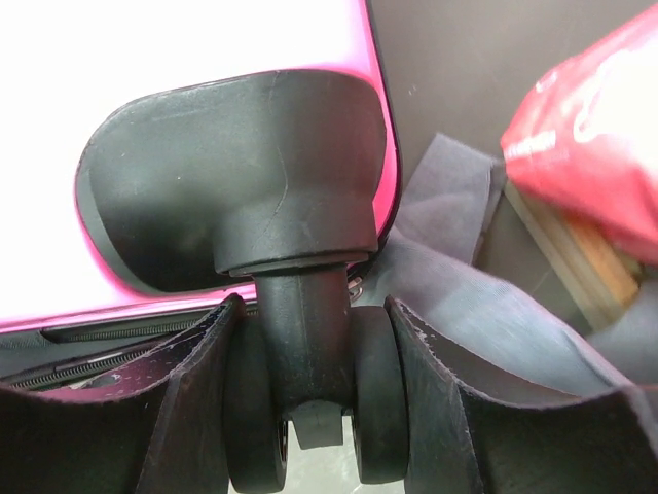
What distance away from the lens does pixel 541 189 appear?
0.651ft

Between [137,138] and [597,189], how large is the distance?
17.1cm

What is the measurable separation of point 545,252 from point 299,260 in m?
0.257

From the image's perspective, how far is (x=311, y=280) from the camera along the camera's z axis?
3.73 inches

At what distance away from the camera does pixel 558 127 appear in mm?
178

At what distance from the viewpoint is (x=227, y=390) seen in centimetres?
9.9

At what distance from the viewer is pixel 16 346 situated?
0.646 feet

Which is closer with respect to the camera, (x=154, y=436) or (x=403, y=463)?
(x=154, y=436)

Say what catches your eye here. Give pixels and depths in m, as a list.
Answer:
- black twin caster wheel [375,401]: 0.101 m

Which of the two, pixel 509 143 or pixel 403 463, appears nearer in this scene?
pixel 403 463

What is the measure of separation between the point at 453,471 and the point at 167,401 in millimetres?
56

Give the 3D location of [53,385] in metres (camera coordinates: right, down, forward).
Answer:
(-0.134, 0.066, 0.195)

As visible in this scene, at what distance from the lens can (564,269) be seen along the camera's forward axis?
0.283 m

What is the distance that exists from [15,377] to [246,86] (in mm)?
200

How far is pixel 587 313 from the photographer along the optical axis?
0.930 ft

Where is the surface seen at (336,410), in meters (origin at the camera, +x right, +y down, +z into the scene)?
(0.002, 0.039, 0.099)

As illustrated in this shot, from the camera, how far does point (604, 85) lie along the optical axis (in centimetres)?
15.9

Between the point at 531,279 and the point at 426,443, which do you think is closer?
the point at 426,443
